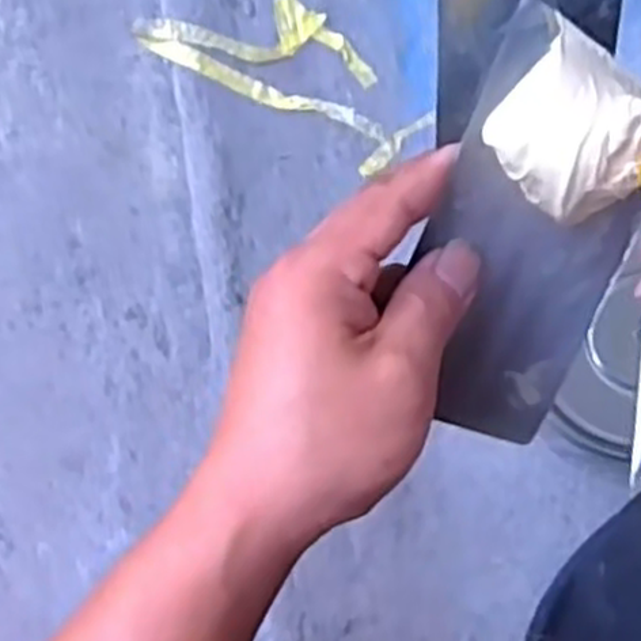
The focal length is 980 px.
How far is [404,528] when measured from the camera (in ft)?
2.430

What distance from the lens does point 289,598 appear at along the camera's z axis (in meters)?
0.724

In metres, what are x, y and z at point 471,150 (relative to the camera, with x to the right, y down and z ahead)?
(0.048, -0.053, 0.314)

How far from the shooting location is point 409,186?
311mm

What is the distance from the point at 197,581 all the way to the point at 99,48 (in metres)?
0.593

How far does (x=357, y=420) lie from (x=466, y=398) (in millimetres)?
79

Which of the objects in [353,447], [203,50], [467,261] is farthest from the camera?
[203,50]

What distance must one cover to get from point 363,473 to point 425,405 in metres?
0.028

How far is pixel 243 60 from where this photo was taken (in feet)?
2.517

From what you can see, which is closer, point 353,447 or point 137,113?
point 353,447

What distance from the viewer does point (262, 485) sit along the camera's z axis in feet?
0.928

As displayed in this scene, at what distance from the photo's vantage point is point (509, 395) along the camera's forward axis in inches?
13.89

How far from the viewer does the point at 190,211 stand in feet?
2.506

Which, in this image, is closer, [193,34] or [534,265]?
[534,265]

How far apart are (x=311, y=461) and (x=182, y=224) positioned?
1.663ft

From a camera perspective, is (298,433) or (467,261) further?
(467,261)

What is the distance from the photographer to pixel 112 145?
2.545 ft

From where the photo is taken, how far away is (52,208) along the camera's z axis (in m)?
0.773

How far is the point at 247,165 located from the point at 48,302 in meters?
0.188

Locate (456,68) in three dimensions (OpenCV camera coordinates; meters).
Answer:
(0.044, -0.080, 0.319)

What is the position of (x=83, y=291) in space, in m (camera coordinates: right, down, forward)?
(-0.184, -0.022, 0.763)

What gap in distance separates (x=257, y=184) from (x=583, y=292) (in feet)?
1.462

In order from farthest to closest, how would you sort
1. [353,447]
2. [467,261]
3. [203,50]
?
[203,50] > [467,261] > [353,447]
